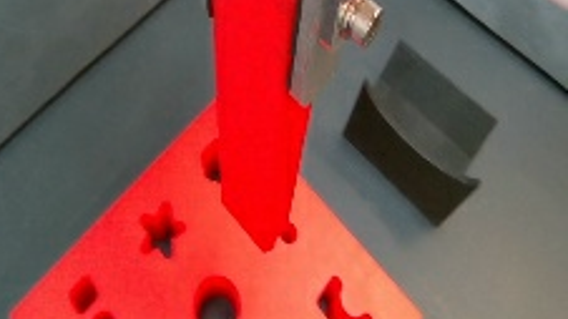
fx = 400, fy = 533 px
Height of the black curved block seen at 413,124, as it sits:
6.3 centimetres
